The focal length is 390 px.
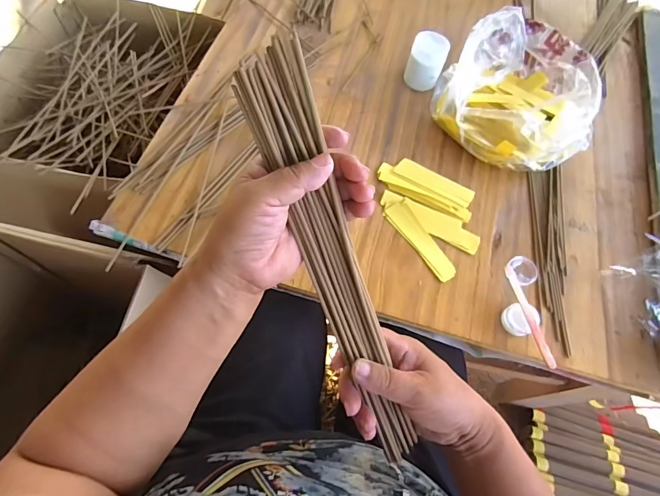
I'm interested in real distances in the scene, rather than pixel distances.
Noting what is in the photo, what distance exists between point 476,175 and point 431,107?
0.433 feet

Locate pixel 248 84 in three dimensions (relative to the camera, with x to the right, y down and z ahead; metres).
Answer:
(-0.051, -0.102, 0.244)

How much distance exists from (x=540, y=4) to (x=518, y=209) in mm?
498

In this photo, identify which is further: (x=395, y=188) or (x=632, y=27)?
(x=632, y=27)

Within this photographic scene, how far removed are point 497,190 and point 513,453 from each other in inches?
14.43

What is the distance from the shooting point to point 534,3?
758mm

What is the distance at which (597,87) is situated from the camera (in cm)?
52.5

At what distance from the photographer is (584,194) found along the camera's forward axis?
0.56m

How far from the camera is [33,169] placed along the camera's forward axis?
1.845ft

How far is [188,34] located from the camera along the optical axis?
71.8cm

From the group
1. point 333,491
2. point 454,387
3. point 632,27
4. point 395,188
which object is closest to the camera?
point 333,491

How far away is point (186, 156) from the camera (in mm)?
530

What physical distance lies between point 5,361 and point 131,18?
628mm

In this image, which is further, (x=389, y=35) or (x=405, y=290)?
(x=389, y=35)

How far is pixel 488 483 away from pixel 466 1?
791 millimetres

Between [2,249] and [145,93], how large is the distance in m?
0.32

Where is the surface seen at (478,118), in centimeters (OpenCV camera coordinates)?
(20.4, -17.8, 53.4)

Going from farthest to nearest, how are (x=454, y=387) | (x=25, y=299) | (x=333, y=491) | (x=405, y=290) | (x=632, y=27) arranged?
(x=632, y=27) → (x=25, y=299) → (x=405, y=290) → (x=454, y=387) → (x=333, y=491)

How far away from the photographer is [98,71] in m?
0.67

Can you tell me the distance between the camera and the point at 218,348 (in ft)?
0.92

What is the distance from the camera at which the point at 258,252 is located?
252 mm

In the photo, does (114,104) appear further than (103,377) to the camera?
Yes

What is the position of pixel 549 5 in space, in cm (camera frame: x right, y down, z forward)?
(42.8, -47.2, 75.7)
